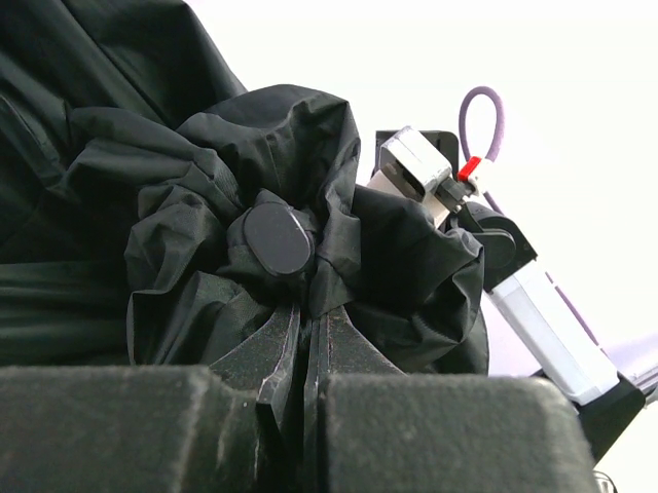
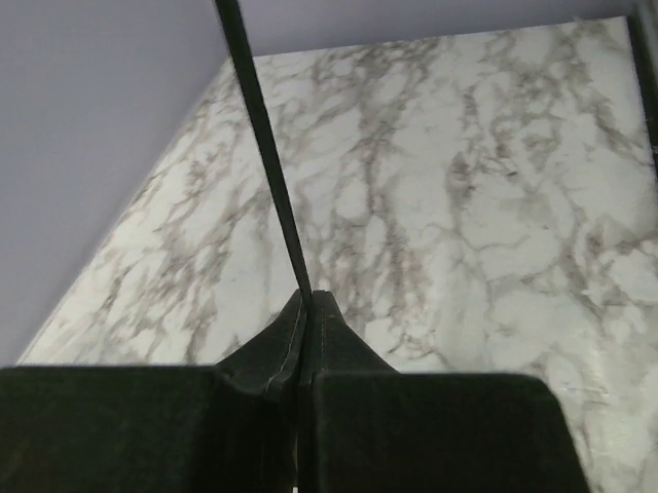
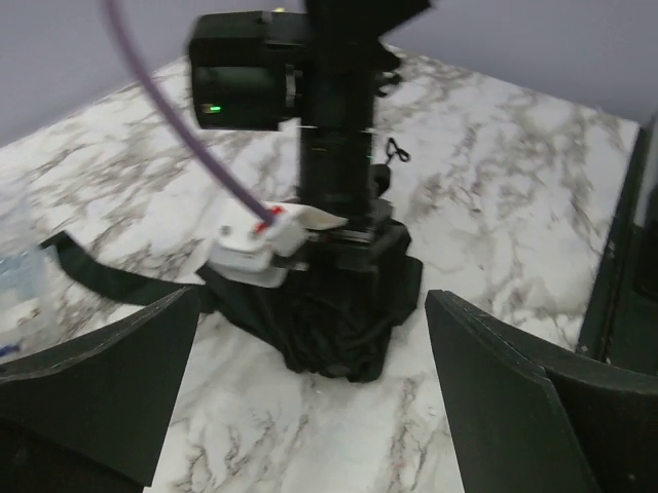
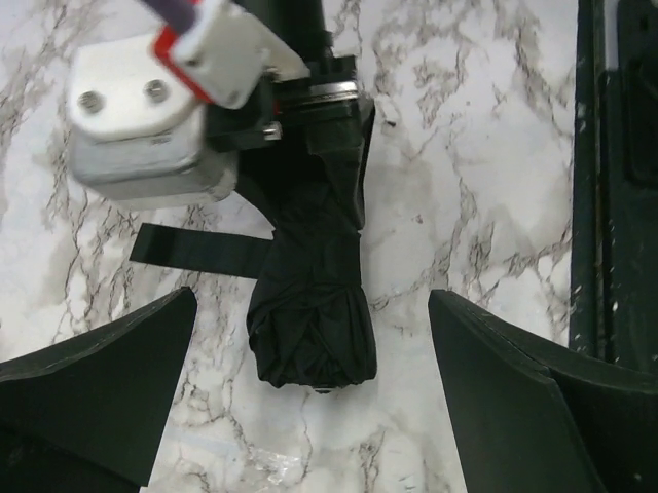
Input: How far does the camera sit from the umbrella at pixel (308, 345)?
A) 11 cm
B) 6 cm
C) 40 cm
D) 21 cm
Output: D
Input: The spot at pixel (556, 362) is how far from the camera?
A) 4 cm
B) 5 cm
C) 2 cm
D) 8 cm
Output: D
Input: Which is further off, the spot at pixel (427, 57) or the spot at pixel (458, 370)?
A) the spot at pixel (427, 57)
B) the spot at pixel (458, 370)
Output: A
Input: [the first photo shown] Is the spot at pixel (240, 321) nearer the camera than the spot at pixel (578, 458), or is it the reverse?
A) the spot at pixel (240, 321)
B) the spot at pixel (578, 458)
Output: B
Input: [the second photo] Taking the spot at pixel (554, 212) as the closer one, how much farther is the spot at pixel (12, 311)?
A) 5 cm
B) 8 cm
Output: B
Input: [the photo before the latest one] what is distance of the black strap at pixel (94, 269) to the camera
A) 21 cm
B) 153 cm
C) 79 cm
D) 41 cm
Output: D
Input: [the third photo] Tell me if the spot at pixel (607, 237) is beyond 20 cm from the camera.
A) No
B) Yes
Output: B
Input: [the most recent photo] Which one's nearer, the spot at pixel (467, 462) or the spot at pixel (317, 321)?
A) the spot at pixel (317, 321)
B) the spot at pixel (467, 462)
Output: B
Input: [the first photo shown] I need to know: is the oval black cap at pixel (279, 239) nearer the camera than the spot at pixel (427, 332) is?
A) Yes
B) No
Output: A
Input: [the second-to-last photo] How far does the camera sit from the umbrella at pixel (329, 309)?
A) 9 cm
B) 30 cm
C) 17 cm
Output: B
